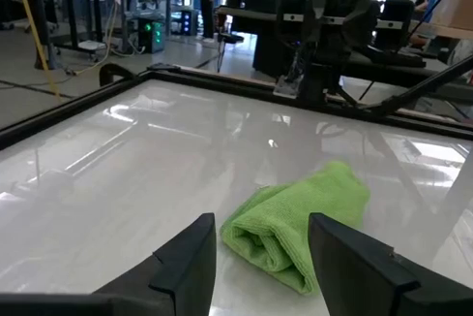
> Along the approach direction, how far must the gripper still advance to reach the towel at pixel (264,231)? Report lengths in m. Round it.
0.13 meters
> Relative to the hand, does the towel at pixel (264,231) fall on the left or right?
right
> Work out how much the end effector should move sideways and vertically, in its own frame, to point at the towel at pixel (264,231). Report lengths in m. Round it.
0.01 meters right / 0.07 meters down
